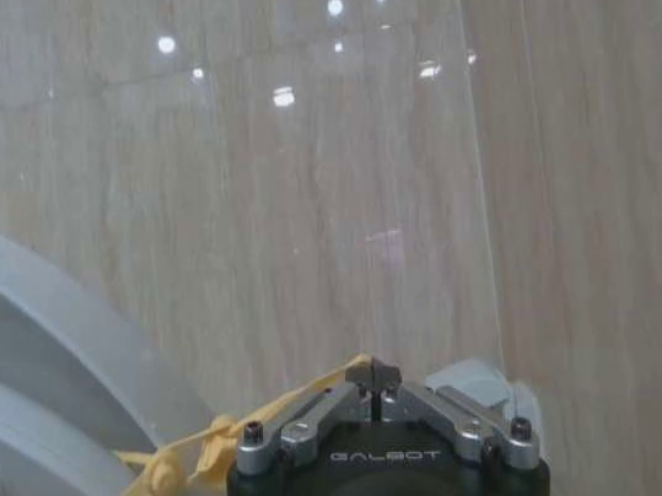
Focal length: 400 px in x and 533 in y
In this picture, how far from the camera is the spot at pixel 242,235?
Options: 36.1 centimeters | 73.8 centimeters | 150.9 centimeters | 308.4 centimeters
73.8 centimeters
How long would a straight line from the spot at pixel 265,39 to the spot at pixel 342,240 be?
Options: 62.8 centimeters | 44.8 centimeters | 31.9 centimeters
31.9 centimeters
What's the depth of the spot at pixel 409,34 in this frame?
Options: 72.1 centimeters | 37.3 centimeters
72.1 centimeters
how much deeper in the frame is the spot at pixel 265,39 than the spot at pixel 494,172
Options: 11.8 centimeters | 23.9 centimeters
11.8 centimeters
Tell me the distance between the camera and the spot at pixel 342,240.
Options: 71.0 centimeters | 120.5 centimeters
71.0 centimeters
